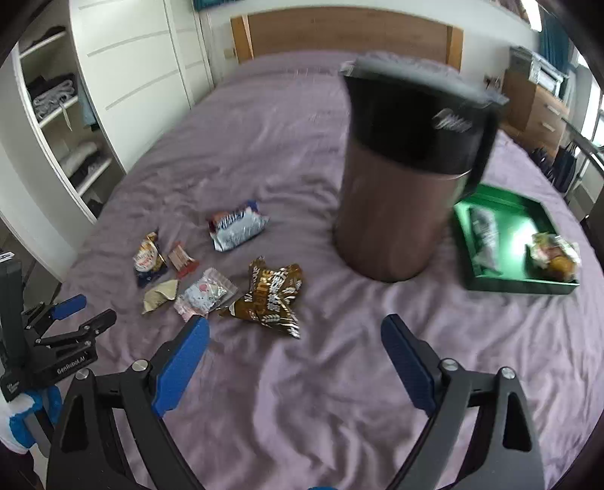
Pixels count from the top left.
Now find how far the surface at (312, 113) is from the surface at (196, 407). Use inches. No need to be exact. 27 in
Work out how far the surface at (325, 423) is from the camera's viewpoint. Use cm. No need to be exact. 18 cm
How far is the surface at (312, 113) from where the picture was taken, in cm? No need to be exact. 57 cm
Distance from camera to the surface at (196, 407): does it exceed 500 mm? no
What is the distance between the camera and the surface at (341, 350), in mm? 222 mm
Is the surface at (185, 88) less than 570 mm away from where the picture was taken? no
